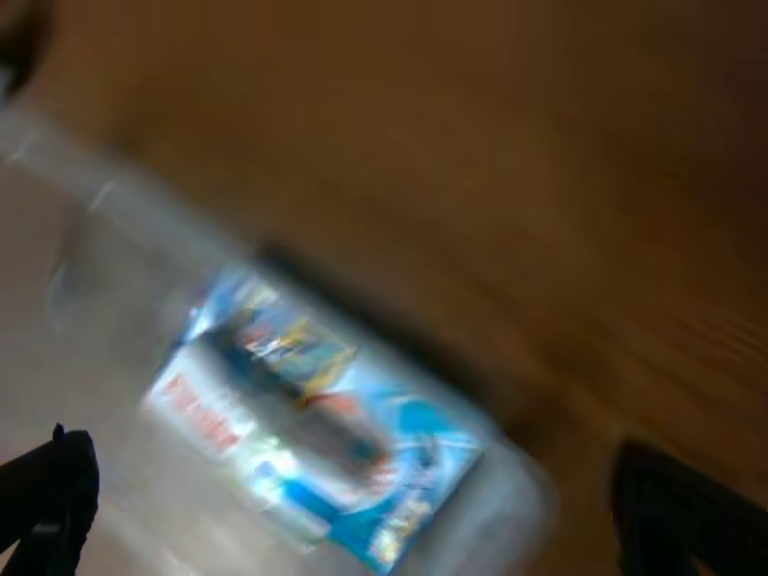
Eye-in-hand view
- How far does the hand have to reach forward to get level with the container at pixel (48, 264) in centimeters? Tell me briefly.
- Approximately 24.7 cm.
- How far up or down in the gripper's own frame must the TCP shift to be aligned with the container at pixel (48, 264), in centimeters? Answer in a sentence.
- Move the gripper 6.0 cm down.
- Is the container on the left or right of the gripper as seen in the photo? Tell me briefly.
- The container? left.
